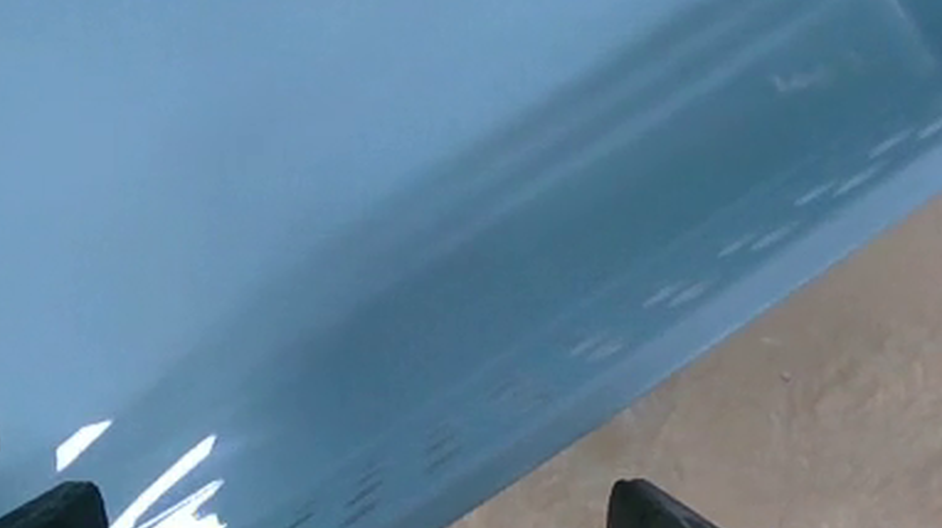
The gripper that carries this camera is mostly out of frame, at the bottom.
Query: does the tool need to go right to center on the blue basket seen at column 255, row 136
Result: No.
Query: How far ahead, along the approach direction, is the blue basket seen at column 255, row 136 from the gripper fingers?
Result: 16.6 cm.
